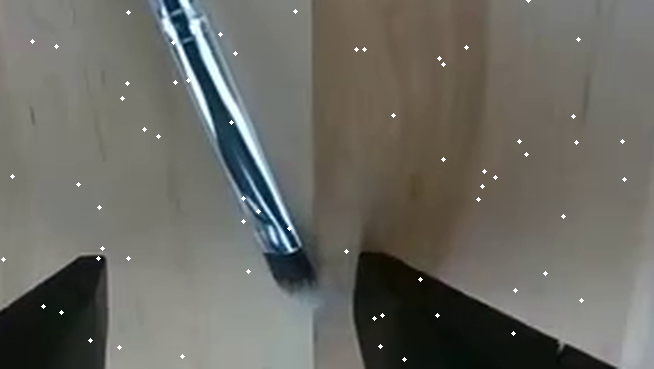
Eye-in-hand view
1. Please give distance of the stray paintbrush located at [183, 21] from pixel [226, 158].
About 0.020 m
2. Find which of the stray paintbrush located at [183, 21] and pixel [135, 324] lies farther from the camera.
Pixel [135, 324]
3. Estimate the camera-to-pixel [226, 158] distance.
About 0.102 m
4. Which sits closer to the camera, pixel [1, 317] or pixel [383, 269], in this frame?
Pixel [1, 317]
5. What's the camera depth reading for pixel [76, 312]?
About 0.080 m
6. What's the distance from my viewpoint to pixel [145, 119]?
About 0.102 m
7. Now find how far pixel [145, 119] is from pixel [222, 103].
About 0.012 m
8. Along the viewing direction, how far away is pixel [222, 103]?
About 0.099 m
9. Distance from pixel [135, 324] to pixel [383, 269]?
About 0.041 m
